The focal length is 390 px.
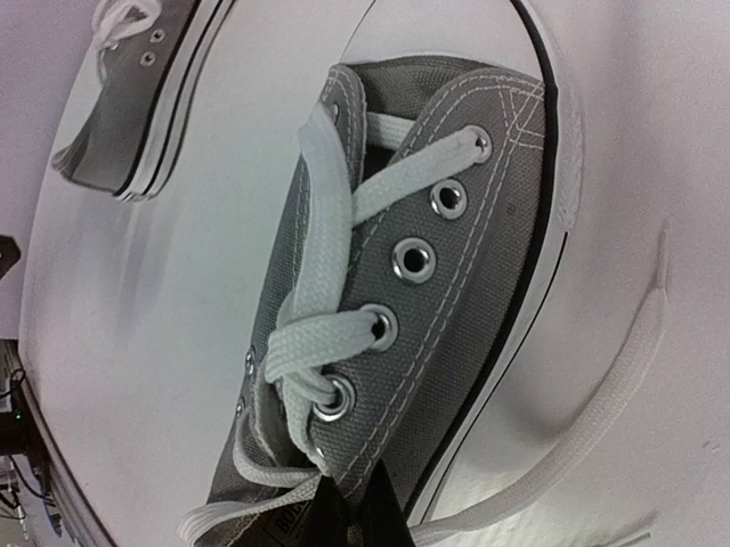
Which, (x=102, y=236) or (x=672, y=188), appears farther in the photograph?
(x=102, y=236)

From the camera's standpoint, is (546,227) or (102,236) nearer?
(546,227)

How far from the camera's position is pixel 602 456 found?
99 mm

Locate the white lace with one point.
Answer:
[217, 514]

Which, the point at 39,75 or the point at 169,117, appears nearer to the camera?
the point at 169,117

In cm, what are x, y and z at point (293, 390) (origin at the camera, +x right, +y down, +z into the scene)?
(-1.4, 2.6, 8.5)

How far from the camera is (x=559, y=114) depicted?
0.116 meters

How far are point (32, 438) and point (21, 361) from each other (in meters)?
0.183

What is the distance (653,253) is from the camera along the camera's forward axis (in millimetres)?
98

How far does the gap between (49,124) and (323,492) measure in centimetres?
68.0

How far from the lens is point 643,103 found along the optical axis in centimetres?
10.0

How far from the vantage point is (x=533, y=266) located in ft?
0.370

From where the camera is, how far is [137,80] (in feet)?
0.640

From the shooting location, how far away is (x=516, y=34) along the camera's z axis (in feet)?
0.412

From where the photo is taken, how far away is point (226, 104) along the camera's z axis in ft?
0.695

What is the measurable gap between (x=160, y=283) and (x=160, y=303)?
0.013 metres

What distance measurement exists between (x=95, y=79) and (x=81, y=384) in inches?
14.61

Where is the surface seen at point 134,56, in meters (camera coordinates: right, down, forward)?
(-0.138, -0.136, 0.192)
